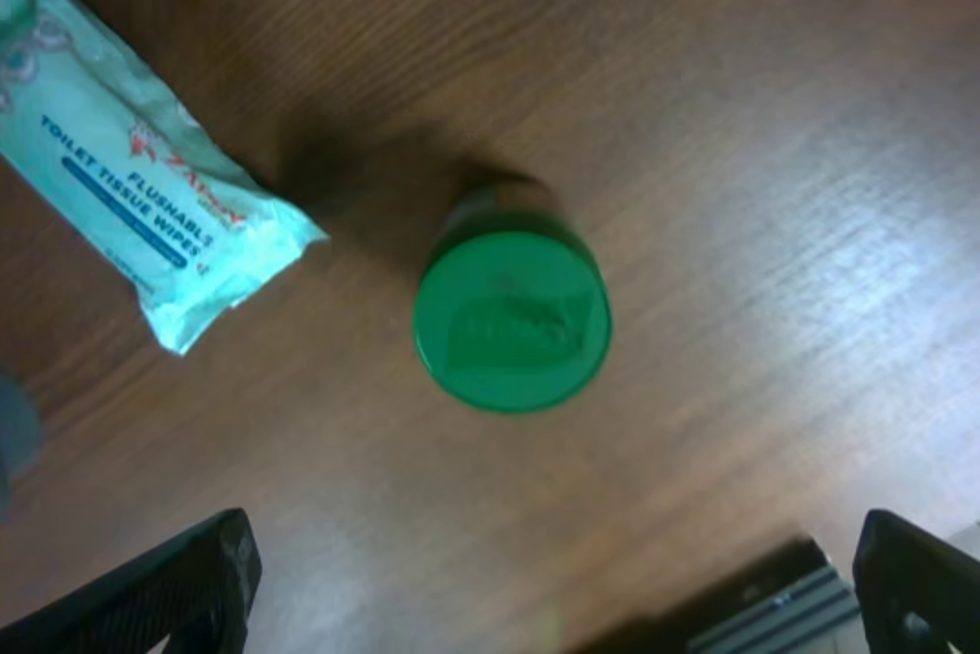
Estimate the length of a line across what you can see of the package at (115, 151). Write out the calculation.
Physical size ~ 5.7 cm
Edge pixels: (55, 206), (174, 99)
Size in the image = sqrt((174 - 55)**2 + (206 - 99)**2) = 160 px
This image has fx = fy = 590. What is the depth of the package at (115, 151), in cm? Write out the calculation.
Distance from the camera = focal length * physical size / size in the image = 590 * 5.7 / 160 = 21.0 cm
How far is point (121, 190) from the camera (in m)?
0.208
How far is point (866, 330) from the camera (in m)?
0.301
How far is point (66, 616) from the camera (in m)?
0.062
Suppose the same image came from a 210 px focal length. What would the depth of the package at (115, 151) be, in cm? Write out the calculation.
Distance from the camera = focal length * physical size / size in the image = 210 * 5.7 / 160 = 7.5 cm
